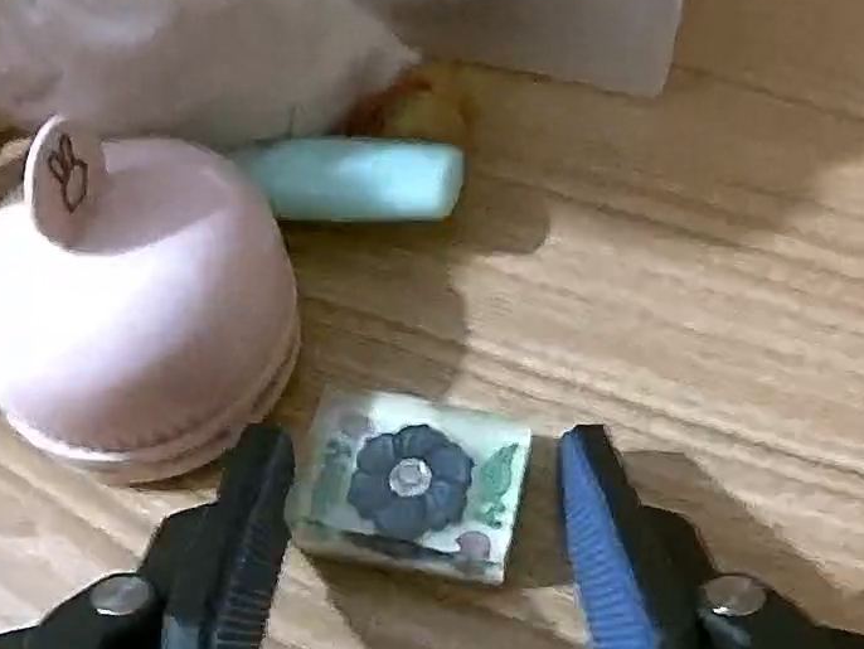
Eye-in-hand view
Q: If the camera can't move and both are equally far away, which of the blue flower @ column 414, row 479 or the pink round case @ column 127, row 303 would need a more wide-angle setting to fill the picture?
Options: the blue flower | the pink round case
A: the pink round case
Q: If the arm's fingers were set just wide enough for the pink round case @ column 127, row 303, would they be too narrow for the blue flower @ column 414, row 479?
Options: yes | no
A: no
